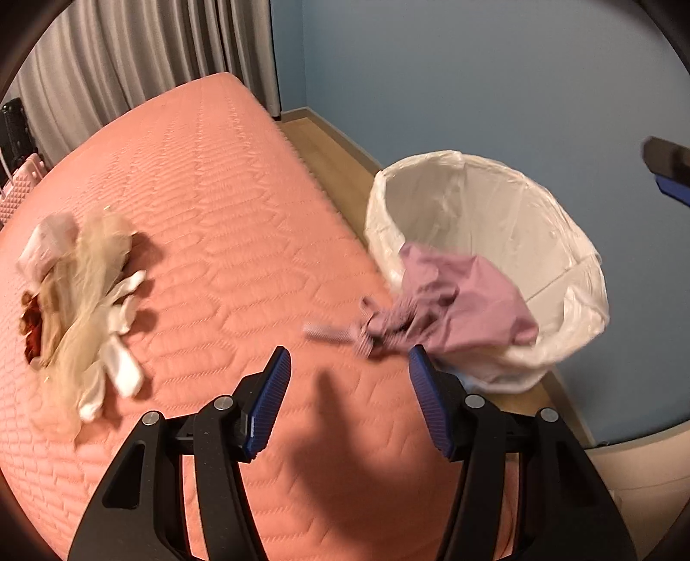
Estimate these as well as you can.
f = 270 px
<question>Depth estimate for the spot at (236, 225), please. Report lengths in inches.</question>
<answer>8.1 inches</answer>
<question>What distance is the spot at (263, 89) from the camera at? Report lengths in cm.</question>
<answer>119.7 centimetres</answer>
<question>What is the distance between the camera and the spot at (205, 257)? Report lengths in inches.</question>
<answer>7.3 inches</answer>
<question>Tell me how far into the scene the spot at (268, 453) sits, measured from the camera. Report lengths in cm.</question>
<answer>11.7 centimetres</answer>
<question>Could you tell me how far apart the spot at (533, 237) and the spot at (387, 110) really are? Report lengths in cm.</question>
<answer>75.8 centimetres</answer>
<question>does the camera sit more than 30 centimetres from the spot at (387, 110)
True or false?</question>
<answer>True</answer>
